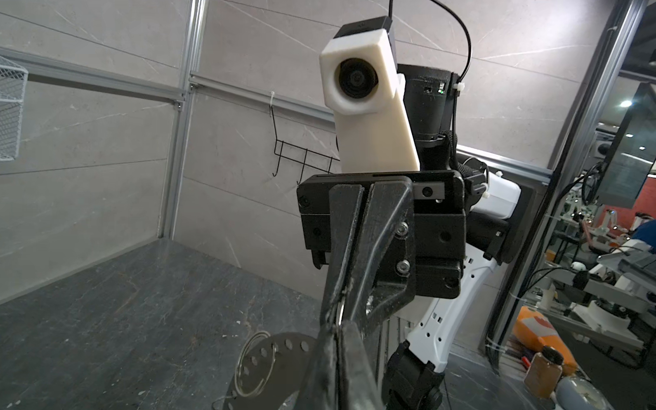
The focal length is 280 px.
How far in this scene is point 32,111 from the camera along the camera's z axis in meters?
0.52

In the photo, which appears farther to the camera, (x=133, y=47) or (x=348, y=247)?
(x=133, y=47)

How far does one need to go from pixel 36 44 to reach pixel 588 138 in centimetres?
110.4

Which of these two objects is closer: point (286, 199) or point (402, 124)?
point (402, 124)

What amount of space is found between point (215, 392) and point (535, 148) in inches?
32.38

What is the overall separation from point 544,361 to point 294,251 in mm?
671

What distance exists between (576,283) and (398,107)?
2.531ft

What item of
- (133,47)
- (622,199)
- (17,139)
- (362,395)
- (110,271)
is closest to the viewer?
(362,395)

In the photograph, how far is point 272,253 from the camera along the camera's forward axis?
885 mm

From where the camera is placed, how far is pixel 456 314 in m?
0.46

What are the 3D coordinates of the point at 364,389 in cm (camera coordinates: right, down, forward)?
(0.9, 4.1, 6.9)

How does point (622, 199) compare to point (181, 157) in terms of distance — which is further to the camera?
point (181, 157)

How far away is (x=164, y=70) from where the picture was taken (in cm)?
74.5

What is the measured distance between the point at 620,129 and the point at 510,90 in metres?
0.24

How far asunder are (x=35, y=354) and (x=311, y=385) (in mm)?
651

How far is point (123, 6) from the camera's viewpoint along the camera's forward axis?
59.9 centimetres

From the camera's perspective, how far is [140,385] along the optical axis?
481mm

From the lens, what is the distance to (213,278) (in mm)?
775

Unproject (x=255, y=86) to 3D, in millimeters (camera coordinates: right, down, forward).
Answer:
(-207, -322, 786)

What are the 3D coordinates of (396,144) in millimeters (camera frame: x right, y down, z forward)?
(42, -35, 164)

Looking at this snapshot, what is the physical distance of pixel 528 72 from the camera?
612 millimetres

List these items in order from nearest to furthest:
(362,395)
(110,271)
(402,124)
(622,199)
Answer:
(362,395) → (402,124) → (622,199) → (110,271)

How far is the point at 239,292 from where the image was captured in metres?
0.75
